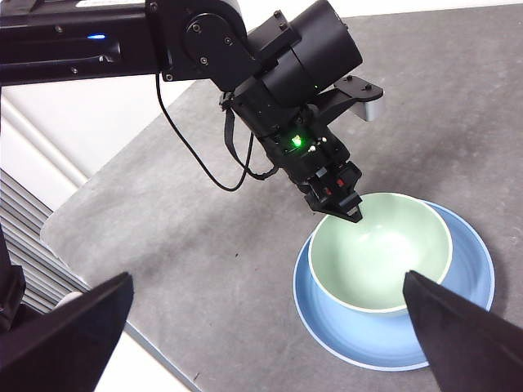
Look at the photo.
Relative to where the gripper currently aims, the blue plate located at (368, 340) lies 3.9 in right and 7.7 in down.
Compared with the jaws, the green bowl located at (360, 260) is off to the right.
